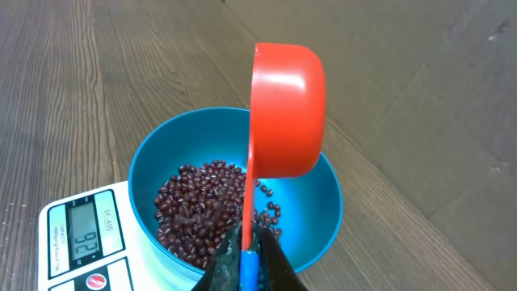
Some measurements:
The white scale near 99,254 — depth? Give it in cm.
Approximately 21.8 cm.
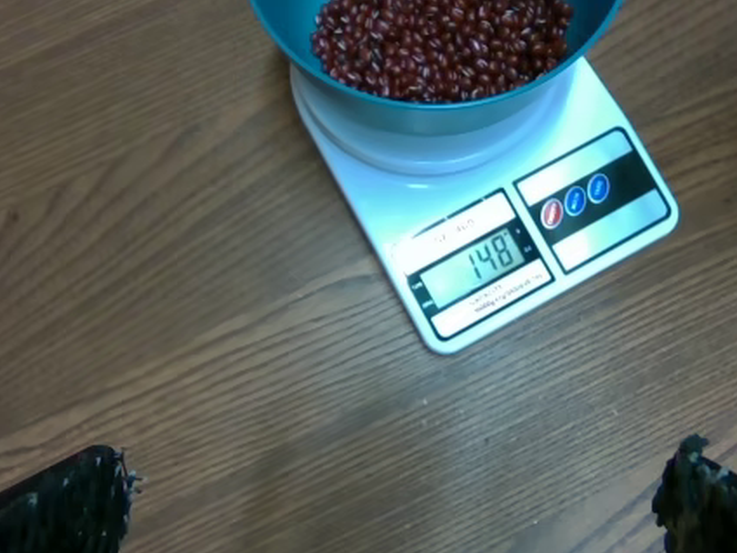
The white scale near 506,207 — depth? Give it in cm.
Approximately 29.5 cm.
